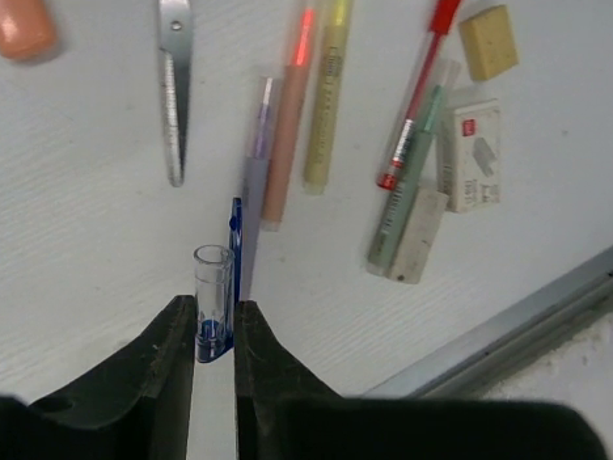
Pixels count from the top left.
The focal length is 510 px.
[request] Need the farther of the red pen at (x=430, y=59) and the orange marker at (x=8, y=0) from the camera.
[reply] red pen
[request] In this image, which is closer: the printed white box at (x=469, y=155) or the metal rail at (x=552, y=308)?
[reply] printed white box
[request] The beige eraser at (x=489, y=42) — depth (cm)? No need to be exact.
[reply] 26
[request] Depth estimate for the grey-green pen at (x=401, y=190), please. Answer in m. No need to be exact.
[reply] 0.27
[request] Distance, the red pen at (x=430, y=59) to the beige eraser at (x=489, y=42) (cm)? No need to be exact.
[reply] 3
